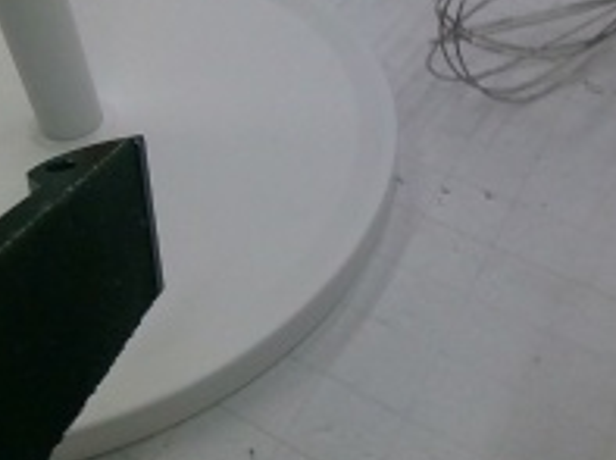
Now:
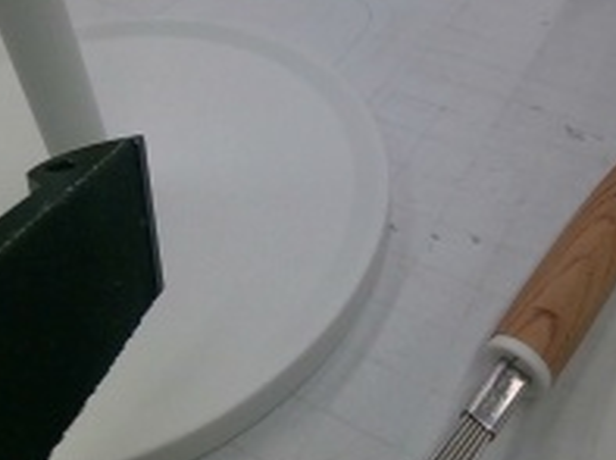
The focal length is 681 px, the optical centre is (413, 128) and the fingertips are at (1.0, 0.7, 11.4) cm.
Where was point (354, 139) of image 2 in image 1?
[360, 85]
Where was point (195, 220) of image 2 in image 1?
[186, 165]
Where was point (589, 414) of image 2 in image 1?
[608, 384]
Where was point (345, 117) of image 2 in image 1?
[350, 62]
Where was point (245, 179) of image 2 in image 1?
[241, 124]
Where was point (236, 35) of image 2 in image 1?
out of view
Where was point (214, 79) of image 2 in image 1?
[209, 18]
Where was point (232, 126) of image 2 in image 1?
[228, 68]
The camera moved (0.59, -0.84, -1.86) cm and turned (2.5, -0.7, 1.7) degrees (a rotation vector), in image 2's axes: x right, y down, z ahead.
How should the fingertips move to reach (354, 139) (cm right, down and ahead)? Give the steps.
In image 1: (360, 85)
Lens distortion: small
With the camera's turn undone = (360, 85) rotated by (-2.5, 0.7, -1.7) degrees = (368, 116)
Parallax in y = 116 − 139 = -23 px
Pixels from centre = 116 − 128 = -12 px
Depth = (focal length × move down − pixels from centre × move ahead) ÷ parallax = (681 × (-0.84) − (-12) × (-1.86)) ÷ (-23) = (-572.04 − 22.32) ÷ (-23) = -594.36 ÷ (-23) = 25.8 cm
Right of the camera = (x − centre x) × depth ÷ focal length = (354 − 413) × 25.8 ÷ 681 = -2.2 cm
Down from the camera = (y − centre y) × depth ÷ focal length = (139 − 128) × 25.8 ÷ 681 = 0.4 cm
From the fingertips = (right, down, depth) − fingertips = (-2.2, 0.4, 25.8) − (1.0, 0.7, 11.4) = (-3.2, -0.3, 14.4) cm
Between the fingers? no
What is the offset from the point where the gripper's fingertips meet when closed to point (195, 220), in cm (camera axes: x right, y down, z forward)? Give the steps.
In image 1: (186, 165)
Lens distortion: small
With the camera's turn undone = (186, 165) rotated by (-2.5, 0.7, -1.7) degrees = (196, 201)
Parallax in y = 201 − 220 = -19 px
Pixels from centre = 201 − 128 = 73 px
Depth = (focal length × move down − pixels from centre × move ahead) ÷ parallax = (681 × (-0.84) − 73 × (-1.86)) ÷ (-19) = (-572.04 − (-135.78)) ÷ (-19) = -436.26 ÷ (-19) = 23.0 cm
Right of the camera = (x − centre x) × depth ÷ focal length = (195 − 413) × 23.0 ÷ 681 = -7.4 cm
Down from the camera = (y − centre y) × depth ÷ focal length = (220 − 128) × 23.0 ÷ 681 = 3.1 cm
From the fingertips = (right, down, depth) − fingertips = (-7.4, 3.1, 23.0) − (1.0, 0.7, 11.4) = (-8.4, 2.4, 11.6) cm
Between the fingers? no
